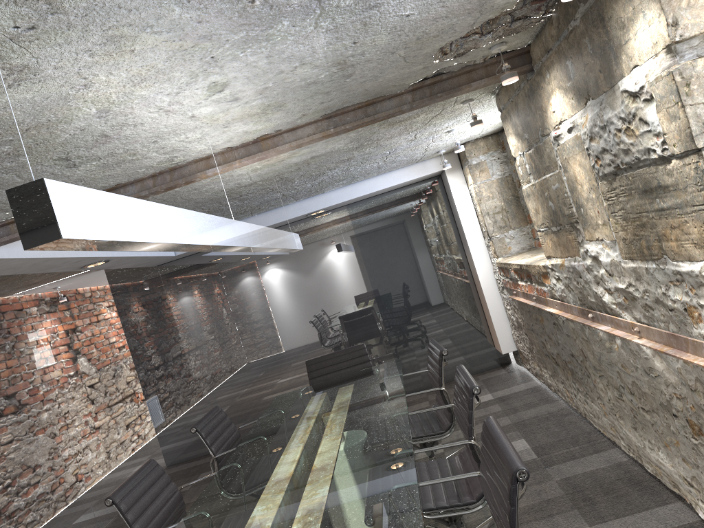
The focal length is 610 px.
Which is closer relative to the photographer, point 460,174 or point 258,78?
point 258,78

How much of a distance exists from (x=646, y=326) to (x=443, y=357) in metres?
1.17

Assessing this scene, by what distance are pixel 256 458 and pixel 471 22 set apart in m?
2.06

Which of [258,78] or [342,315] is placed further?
[342,315]

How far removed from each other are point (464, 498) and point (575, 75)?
5.62ft

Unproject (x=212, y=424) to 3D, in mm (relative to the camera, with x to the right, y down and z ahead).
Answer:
(-813, 937, 3560)

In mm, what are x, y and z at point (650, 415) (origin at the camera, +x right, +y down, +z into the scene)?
(1344, 682, 2744)

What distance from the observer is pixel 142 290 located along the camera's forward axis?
631cm

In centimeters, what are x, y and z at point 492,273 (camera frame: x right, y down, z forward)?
(131, 9, 570)

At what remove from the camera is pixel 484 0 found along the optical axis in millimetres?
2077

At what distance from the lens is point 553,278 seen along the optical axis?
3655mm

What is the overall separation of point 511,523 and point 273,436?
1.82 m

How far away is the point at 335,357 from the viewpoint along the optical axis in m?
4.56

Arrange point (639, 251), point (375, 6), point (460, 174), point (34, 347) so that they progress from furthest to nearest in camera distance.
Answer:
point (460, 174) > point (34, 347) > point (639, 251) > point (375, 6)

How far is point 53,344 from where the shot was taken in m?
5.03

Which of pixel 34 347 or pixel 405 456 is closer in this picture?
pixel 405 456

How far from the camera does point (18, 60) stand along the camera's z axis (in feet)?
4.89

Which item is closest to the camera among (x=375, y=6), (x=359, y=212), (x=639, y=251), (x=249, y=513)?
(x=375, y=6)

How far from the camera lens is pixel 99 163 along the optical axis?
2.55 metres

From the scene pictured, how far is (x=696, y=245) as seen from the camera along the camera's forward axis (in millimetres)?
1883

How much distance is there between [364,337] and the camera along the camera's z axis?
6.19 meters

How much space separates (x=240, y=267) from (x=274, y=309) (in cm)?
56

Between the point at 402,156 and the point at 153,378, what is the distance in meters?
3.47
